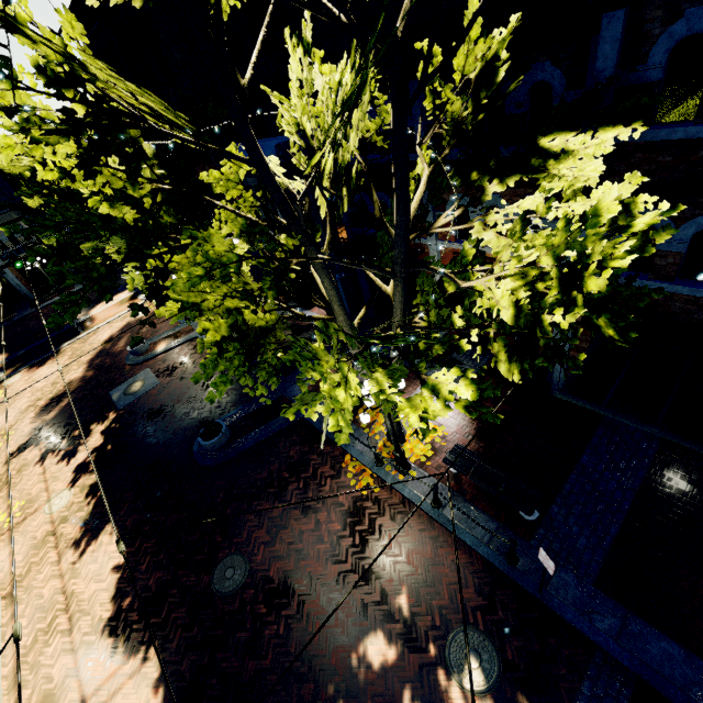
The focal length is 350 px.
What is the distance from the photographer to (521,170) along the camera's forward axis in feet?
18.9

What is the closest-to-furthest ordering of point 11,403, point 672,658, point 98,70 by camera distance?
point 98,70
point 672,658
point 11,403

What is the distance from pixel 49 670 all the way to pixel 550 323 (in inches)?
533

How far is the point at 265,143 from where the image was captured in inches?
491

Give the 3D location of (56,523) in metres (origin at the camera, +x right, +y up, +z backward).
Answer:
(-10.08, -5.88, -12.02)

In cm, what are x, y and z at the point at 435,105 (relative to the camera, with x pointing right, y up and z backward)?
(158, 461, -661)

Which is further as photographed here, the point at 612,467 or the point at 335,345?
the point at 612,467

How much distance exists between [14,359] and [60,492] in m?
16.4

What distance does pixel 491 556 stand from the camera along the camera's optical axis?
7.92 metres

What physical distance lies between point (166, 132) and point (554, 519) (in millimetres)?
10927

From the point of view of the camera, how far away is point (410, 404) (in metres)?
4.71

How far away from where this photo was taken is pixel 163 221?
19.1 ft

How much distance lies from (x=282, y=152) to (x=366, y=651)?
43.9 ft

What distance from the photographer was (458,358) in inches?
507

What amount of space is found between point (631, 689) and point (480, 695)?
2524mm

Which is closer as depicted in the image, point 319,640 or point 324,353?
point 324,353

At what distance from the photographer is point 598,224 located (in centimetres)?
361

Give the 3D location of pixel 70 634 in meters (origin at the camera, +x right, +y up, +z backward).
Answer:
(-7.28, -7.34, -9.12)

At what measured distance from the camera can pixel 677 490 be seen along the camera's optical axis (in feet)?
26.2

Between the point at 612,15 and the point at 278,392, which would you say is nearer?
the point at 612,15

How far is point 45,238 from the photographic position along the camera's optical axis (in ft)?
99.7

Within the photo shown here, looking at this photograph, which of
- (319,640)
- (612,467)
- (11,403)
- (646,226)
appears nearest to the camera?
(646,226)

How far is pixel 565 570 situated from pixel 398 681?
4.06m
